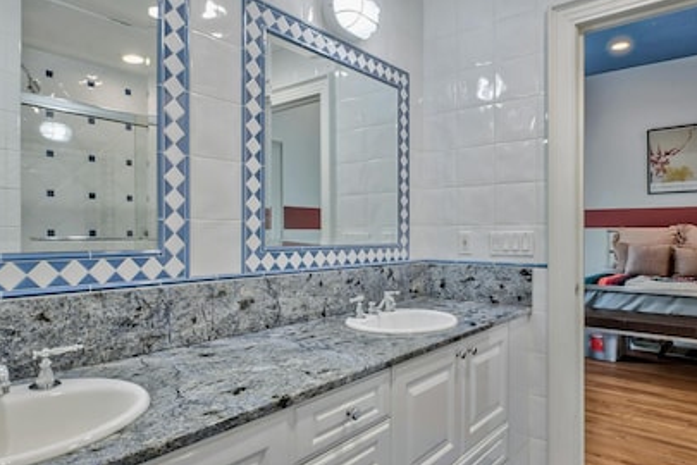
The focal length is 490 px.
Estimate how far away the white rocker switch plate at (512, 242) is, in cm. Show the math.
Opposite edges: (490, 243), (534, 243)
True size: about 20.1 cm
Size in the image = 534 - 490 = 44 px
Distance from the camera = focal length * true size / size in the image = 490 * 20.1 / 44 = 223.8 cm
